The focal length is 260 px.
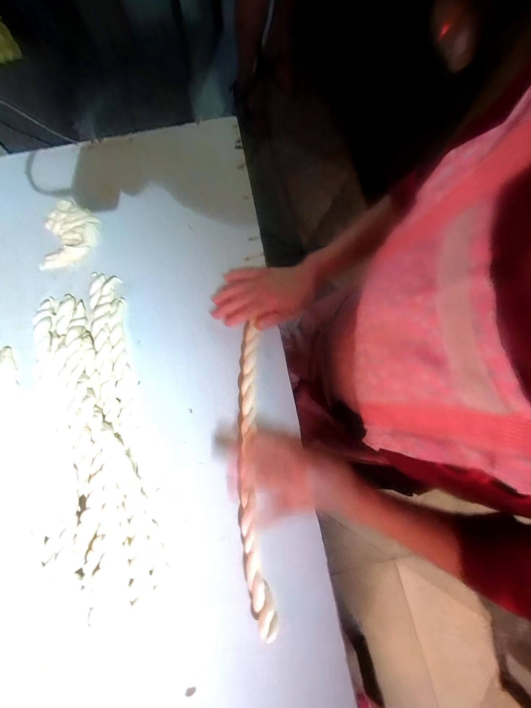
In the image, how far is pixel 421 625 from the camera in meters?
0.883

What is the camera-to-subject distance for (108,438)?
34.8 cm

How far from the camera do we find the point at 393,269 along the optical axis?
274 mm

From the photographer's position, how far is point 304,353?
1.703ft

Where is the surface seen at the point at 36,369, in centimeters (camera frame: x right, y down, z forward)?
(-34.6, 2.3, 39.6)

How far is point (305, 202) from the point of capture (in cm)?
107.2

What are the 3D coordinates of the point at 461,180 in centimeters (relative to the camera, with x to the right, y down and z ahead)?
(15.5, -13.7, 20.7)

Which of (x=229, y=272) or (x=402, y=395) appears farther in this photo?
(x=229, y=272)

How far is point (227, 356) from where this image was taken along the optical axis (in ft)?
1.326

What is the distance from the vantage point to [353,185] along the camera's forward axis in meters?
1.132

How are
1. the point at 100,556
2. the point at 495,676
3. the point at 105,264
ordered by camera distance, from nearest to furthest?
the point at 100,556
the point at 105,264
the point at 495,676

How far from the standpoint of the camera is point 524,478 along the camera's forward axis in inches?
6.46

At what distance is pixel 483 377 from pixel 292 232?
1.123 metres

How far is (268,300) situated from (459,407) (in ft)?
0.845

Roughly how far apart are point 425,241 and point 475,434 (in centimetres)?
16.8

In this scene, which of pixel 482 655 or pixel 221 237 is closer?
pixel 221 237

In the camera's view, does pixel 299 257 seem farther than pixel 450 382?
Yes

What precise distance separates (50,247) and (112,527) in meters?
0.442

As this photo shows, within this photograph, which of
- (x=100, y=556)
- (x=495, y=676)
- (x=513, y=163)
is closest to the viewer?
(x=513, y=163)

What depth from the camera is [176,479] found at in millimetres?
367

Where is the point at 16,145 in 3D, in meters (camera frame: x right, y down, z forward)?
(-1.254, -1.050, 1.318)

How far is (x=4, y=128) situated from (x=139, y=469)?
1864mm

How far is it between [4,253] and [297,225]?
989 millimetres
